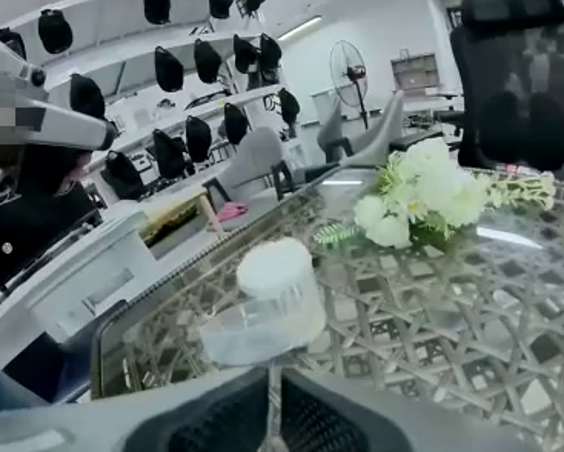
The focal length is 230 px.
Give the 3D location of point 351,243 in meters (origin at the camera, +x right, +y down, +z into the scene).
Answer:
(0.091, 0.022, 0.296)

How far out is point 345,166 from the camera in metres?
0.553

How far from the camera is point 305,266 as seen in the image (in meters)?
0.155

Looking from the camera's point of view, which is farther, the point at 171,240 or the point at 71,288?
the point at 171,240

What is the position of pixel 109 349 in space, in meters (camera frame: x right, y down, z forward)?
(-0.236, 0.163, 0.240)

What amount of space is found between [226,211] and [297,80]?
16.972ft

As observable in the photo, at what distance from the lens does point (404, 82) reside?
12.598ft

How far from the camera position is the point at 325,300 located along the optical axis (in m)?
0.225

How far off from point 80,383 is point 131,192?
864 millimetres

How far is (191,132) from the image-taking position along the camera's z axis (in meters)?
1.152

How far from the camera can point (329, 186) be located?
19.47 inches

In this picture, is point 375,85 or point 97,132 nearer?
point 97,132

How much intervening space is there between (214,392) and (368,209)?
0.803 feet

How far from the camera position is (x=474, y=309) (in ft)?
0.513

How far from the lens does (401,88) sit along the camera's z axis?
3.941 m

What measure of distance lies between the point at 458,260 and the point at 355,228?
132mm

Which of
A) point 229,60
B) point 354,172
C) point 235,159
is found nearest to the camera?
point 354,172

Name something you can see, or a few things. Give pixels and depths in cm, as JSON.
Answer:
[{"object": "cotton swab container", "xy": [282, 272], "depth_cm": 15.0}]
